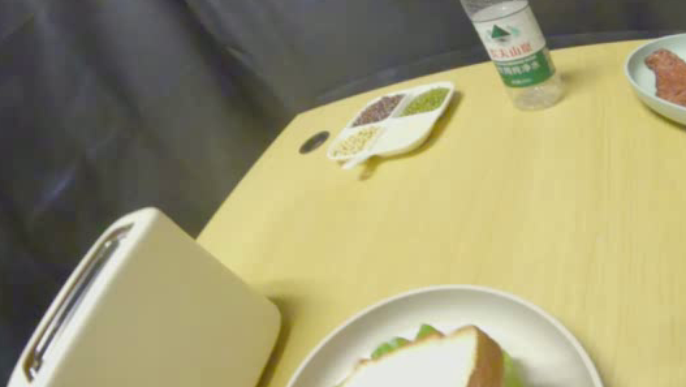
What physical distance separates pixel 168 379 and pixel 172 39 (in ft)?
2.69

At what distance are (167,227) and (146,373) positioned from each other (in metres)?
0.11

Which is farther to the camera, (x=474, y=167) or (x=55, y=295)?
(x=55, y=295)

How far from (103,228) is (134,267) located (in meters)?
0.60

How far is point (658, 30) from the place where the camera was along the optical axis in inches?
19.04

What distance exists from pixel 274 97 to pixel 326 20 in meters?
0.24

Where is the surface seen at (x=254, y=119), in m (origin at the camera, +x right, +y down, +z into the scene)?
(-0.204, -0.197, 0.950)

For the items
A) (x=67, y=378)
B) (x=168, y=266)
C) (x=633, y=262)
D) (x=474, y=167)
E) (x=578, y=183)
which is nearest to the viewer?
(x=67, y=378)

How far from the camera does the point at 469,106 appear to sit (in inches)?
19.90

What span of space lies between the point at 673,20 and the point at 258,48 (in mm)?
767

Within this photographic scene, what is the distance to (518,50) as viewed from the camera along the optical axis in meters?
0.38

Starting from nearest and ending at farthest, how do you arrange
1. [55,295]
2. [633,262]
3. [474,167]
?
[633,262]
[474,167]
[55,295]

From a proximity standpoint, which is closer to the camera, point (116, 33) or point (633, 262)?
point (633, 262)

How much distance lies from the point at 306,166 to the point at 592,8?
517mm

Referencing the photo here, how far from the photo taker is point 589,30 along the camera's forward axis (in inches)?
21.81

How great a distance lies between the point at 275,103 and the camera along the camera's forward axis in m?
0.94

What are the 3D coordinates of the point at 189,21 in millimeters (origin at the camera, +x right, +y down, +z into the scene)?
(-354, -449, 840)

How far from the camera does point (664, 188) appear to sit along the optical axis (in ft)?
0.85

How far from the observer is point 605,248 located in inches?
9.91

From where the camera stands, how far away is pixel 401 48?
0.75 m

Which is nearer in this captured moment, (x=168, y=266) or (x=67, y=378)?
(x=67, y=378)

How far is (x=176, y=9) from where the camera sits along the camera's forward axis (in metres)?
0.82

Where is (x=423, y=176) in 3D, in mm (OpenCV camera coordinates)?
(81, -21, 433)
